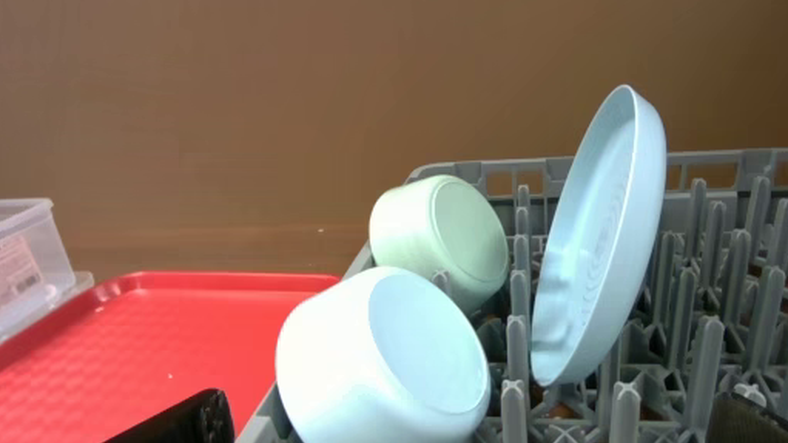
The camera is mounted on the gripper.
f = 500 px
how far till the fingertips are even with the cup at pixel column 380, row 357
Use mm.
Still 110 millimeters.
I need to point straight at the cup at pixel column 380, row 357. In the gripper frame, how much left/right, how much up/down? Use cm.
Move the gripper 4.1 centimeters left and 7.4 centimeters down.
